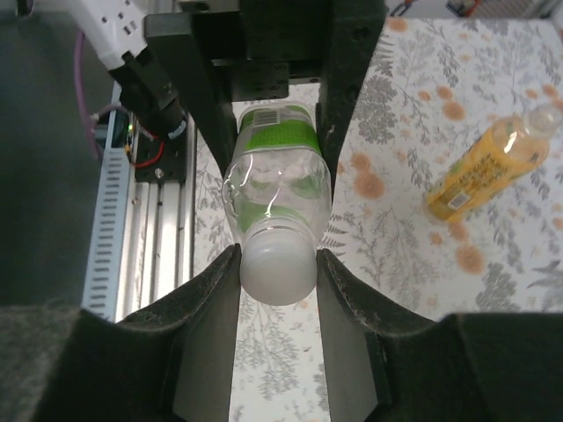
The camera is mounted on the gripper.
Operator: distance gripper fingertips→the white cap at column 278, row 263, in centimetres?
Robot: 1.5 centimetres
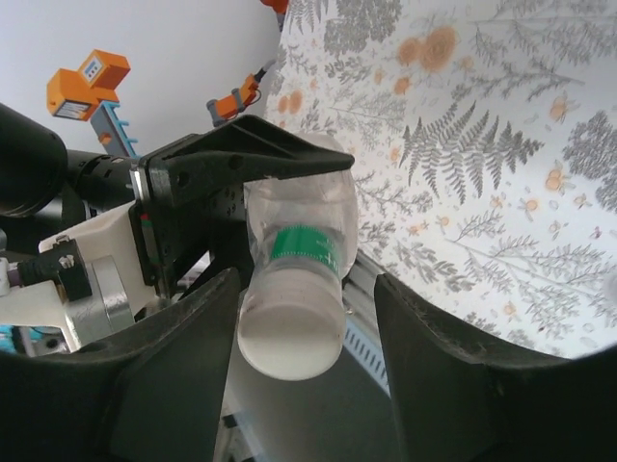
Operator: distance gripper fingertips→the bottle at column 301, row 218?
A) 5.2 centimetres B) 8.0 centimetres C) 12.2 centimetres D) 18.5 centimetres
Robot: A
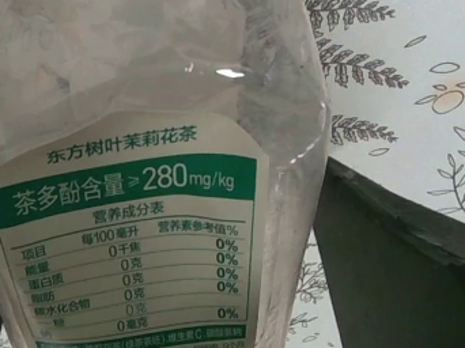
Operator: distance gripper fingertips→the bottle?
A) 4.9 centimetres B) 11.6 centimetres C) 7.6 centimetres D) 3.2 centimetres
Robot: C
